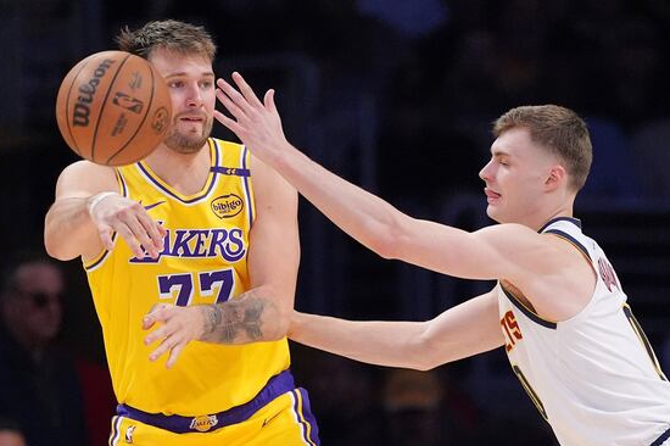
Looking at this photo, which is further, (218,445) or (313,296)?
(313,296)

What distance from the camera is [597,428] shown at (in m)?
11.2

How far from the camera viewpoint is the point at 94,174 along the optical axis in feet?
39.4

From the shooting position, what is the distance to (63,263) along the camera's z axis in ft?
65.8

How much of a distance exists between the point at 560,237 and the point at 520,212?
393 mm

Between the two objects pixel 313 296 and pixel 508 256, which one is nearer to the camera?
pixel 508 256

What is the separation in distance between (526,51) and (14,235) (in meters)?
5.17

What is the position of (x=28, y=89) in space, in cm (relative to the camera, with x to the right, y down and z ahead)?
(-240, -105, 2183)

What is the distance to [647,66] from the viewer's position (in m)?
23.0

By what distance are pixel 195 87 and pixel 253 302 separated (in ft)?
3.36

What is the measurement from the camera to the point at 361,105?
21125 millimetres

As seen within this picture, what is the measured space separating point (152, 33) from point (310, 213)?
9146mm

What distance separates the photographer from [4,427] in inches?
653

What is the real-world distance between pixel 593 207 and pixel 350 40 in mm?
3986

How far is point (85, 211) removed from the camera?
11.2m

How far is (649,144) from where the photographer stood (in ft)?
72.4

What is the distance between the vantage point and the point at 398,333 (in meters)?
13.0

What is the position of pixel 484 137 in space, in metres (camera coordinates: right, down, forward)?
(1.14, -0.65, 21.23)

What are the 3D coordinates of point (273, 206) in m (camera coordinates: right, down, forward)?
(-0.27, -0.07, 12.44)

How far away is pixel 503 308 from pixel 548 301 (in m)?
0.76

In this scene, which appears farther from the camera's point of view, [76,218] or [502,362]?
[502,362]
